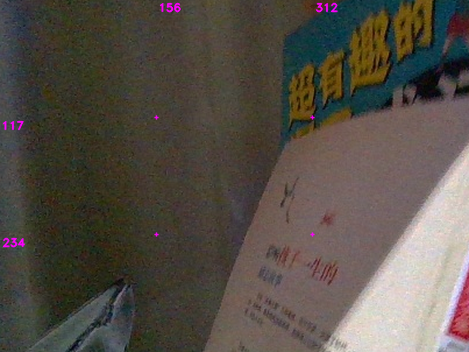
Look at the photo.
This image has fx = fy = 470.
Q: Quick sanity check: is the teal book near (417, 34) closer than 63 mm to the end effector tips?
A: no
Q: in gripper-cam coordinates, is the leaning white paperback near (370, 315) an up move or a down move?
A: down
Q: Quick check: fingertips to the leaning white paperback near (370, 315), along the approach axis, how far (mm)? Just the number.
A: 15
